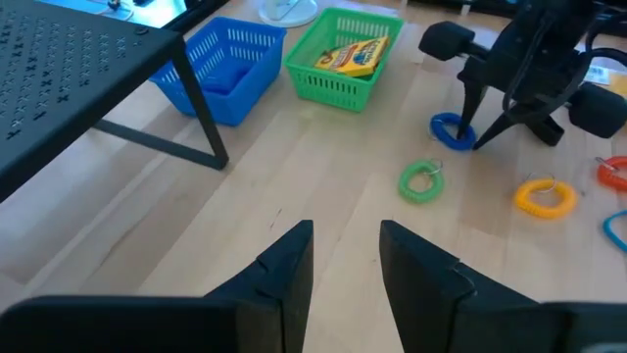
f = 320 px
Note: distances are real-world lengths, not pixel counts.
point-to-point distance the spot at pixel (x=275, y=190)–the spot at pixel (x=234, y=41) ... 0.25 metres
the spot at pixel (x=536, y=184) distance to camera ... 0.32 metres
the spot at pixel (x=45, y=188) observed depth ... 0.34 metres
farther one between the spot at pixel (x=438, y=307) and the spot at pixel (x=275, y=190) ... the spot at pixel (x=275, y=190)
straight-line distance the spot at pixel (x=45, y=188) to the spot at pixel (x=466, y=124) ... 0.47 metres
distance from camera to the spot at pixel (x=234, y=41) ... 0.45 metres
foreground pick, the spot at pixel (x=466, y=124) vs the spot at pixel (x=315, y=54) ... the spot at pixel (x=466, y=124)
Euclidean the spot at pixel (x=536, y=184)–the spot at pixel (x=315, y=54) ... 0.31 metres
